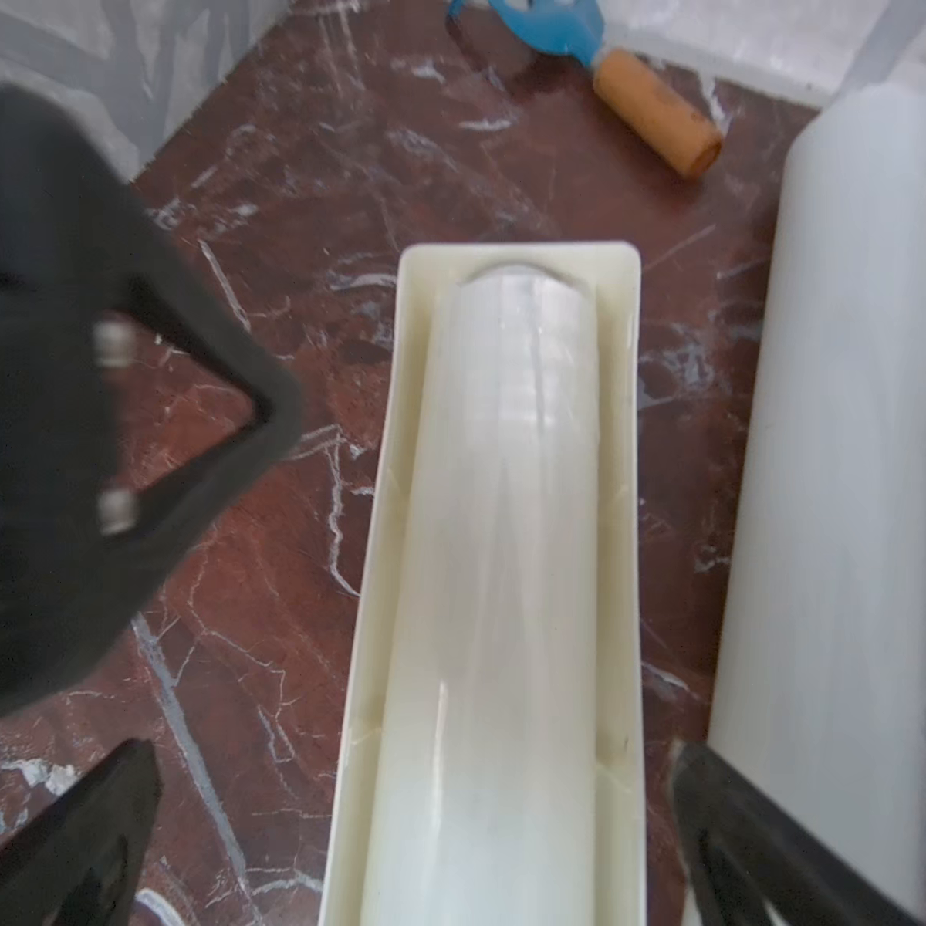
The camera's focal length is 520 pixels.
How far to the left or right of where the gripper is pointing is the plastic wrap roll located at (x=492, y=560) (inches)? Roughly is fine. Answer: Right 1 in
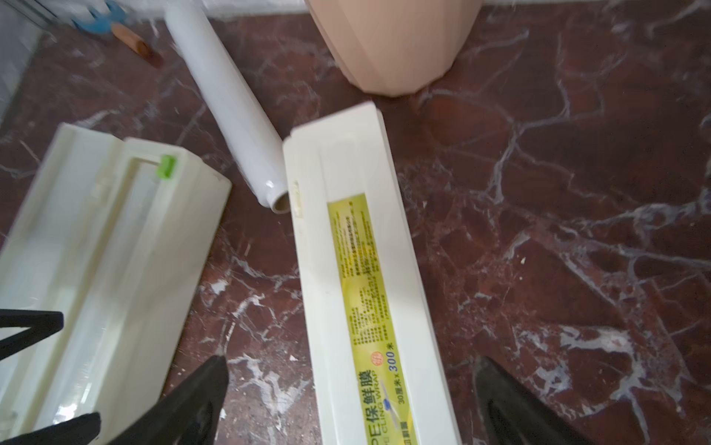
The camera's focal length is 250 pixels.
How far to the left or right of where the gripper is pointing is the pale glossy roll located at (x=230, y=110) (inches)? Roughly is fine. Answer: Left 5 in
